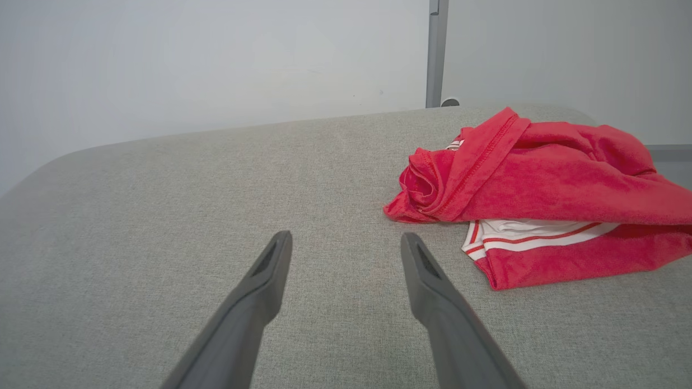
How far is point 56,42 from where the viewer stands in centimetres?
59.9

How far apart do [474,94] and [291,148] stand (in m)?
0.531

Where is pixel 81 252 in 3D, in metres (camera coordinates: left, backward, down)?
(0.322, -0.319, 0.070)

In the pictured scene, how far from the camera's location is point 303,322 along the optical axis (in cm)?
22.6

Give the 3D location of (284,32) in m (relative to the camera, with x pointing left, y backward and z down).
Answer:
(0.130, -0.573, -0.343)

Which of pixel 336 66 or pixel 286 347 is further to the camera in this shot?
pixel 336 66

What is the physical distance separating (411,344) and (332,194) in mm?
170

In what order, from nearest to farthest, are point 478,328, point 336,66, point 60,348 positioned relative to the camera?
point 478,328, point 60,348, point 336,66

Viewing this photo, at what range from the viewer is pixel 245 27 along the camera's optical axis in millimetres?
571

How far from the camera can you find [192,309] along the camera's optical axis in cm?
24.8

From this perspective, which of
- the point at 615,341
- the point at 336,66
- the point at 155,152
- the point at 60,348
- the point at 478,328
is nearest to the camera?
the point at 478,328

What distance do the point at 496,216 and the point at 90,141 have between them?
42.08 inches

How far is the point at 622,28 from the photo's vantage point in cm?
55.3

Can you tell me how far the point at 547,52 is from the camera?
0.610m

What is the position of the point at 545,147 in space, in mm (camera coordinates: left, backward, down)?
(-176, -241, -41)

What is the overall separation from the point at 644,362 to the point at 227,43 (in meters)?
0.768

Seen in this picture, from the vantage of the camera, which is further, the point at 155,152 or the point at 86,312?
the point at 155,152

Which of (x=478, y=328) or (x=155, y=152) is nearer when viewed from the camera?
(x=478, y=328)

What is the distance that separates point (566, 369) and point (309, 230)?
8.91 inches

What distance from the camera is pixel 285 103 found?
0.682m

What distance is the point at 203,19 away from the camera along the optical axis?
1.848 ft

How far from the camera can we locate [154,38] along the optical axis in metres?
0.593

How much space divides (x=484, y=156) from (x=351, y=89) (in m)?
0.464
